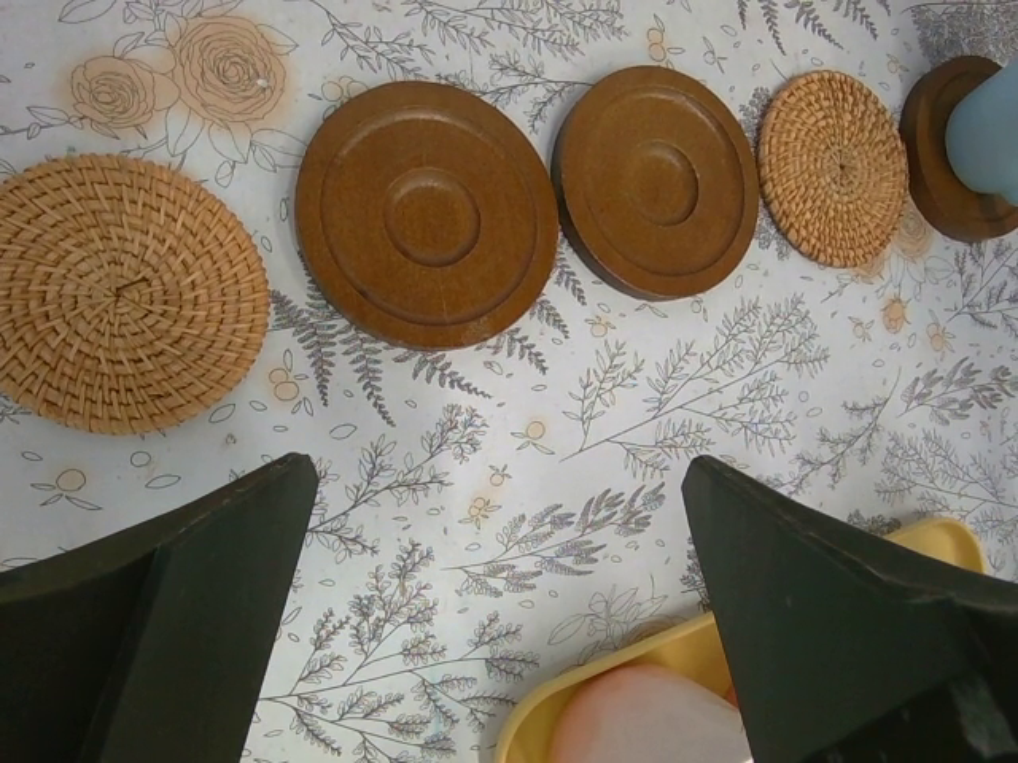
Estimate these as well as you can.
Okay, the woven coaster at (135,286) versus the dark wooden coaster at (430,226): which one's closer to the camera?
I'd say the woven coaster.
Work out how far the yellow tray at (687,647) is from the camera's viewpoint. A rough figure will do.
Around 30 cm.
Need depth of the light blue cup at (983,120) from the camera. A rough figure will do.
Its depth is about 33 cm.
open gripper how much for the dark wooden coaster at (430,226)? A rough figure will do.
Somewhere near 11 cm.
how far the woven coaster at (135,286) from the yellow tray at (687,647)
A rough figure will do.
Around 28 cm.
